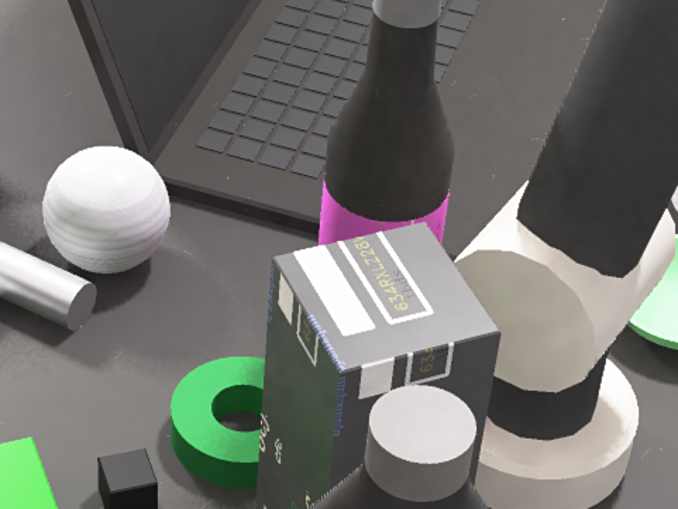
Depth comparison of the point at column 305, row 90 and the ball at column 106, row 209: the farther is the point at column 305, row 90.
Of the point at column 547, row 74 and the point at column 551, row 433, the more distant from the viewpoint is the point at column 547, row 74.
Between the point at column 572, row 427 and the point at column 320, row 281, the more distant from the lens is the point at column 572, row 427.
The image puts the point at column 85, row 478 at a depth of 93.2 cm.
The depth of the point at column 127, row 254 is 100.9 cm.
